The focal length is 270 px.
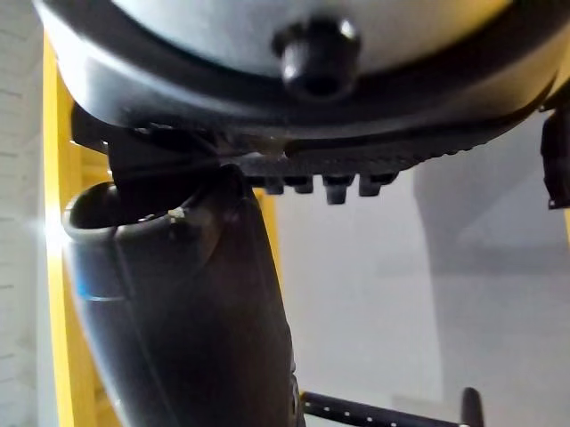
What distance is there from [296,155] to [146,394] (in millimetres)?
67

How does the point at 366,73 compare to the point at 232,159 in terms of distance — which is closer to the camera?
the point at 366,73

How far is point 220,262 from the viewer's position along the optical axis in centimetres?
6.3

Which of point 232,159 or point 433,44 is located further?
point 232,159

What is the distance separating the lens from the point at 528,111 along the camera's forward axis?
0.062 meters

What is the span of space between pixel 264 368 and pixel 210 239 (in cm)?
4.1

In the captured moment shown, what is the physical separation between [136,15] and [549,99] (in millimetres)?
133

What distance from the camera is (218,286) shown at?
0.203 ft

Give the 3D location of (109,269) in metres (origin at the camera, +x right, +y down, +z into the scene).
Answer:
(-0.037, 0.011, 0.054)

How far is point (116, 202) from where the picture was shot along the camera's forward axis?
6.3cm

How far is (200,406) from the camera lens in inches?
2.50

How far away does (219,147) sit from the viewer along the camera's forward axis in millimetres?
67

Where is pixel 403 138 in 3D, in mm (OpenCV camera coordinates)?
(27, -19, 65)

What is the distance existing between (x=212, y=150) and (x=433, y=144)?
55 millimetres

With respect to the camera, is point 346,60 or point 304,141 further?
point 304,141

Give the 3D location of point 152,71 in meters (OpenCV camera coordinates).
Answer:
(-0.024, -0.026, 0.048)

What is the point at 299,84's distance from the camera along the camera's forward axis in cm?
4.6

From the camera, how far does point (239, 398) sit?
6.8cm

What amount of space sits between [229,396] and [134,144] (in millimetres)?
65

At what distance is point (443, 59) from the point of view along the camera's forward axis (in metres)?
0.049

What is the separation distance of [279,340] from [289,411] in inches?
0.94
